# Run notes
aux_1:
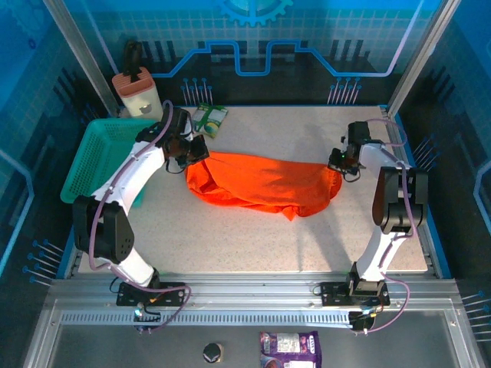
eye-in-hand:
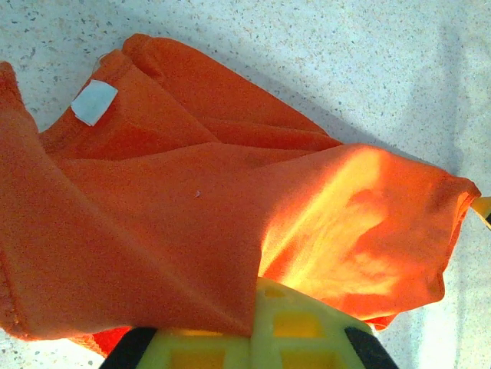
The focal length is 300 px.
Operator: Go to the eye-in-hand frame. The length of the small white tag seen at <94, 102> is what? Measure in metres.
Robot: 0.030 meters
